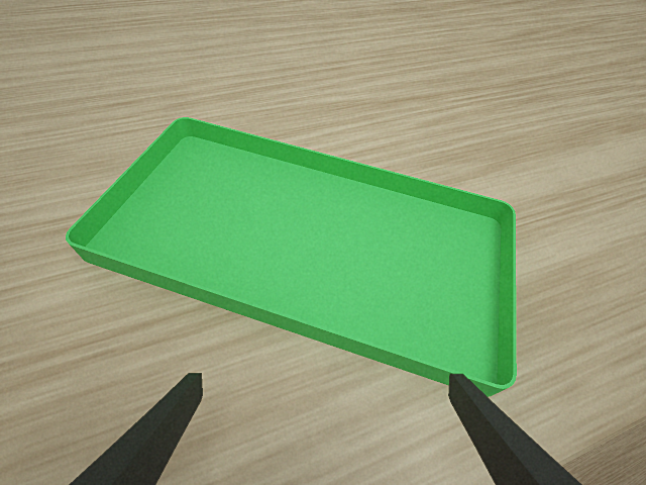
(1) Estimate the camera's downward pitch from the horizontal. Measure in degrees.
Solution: 54
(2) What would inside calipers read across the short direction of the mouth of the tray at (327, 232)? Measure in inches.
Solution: 4.6
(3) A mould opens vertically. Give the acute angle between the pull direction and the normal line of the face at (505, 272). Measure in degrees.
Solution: 89
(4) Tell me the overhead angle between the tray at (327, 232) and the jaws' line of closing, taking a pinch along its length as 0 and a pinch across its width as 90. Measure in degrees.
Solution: 18
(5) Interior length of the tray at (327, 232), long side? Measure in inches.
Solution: 9.4
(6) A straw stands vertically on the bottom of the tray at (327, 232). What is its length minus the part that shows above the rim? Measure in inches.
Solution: 0.6
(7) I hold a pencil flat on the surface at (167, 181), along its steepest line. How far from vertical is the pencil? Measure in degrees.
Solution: 90
